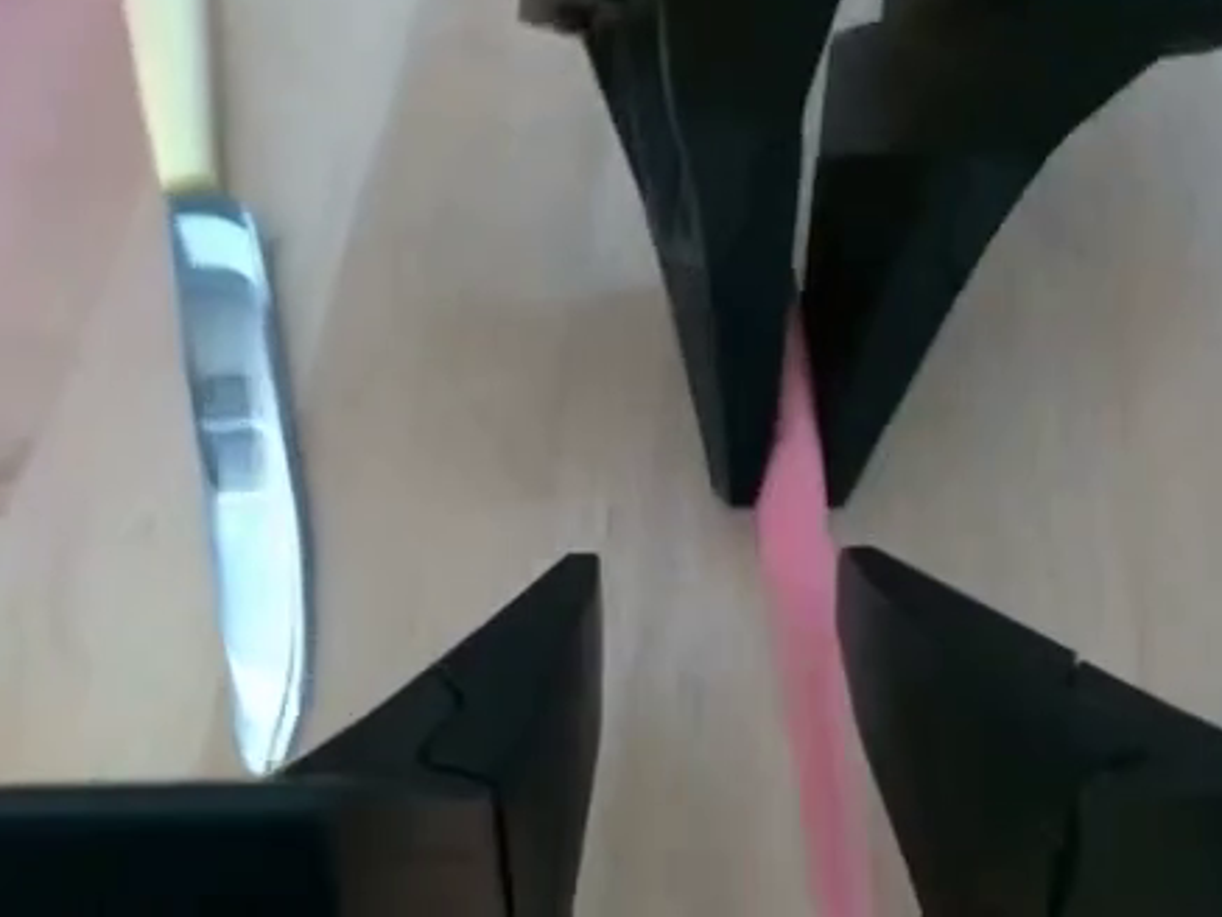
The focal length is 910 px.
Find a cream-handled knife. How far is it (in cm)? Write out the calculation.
Location: (233, 359)
Opposite edges: (183, 343), (275, 329)
Size in the image = sqrt((275 - 183)^2 + (343 - 329)^2) = 93 px
Real size: about 1.6 cm
Distance = focal length * real size / size in the image = 910 * 1.6 / 93 = 15.7 cm
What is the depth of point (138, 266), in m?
0.171
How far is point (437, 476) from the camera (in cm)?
15.1
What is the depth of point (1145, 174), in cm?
16.9
